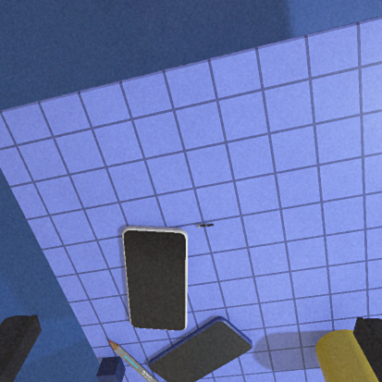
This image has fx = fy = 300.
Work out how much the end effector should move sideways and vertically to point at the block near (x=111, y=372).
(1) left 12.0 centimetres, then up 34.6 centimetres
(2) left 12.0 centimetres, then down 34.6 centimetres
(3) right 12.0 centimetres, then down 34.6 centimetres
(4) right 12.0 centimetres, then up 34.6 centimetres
2
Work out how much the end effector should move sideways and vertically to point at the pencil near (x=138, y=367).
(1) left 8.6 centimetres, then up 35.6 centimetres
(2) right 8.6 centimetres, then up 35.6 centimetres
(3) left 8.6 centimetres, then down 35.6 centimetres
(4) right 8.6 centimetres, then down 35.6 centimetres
3
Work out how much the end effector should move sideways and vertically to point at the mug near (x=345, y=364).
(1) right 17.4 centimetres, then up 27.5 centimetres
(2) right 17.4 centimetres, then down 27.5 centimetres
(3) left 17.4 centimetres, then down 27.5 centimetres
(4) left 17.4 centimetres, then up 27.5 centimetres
2
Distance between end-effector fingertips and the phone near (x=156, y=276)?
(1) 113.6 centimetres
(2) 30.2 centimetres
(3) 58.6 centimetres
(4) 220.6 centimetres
2
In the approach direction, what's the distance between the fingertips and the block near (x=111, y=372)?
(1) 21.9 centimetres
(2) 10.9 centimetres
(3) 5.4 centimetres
1
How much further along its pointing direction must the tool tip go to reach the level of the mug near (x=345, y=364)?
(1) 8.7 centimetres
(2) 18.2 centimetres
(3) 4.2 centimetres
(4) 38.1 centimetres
2
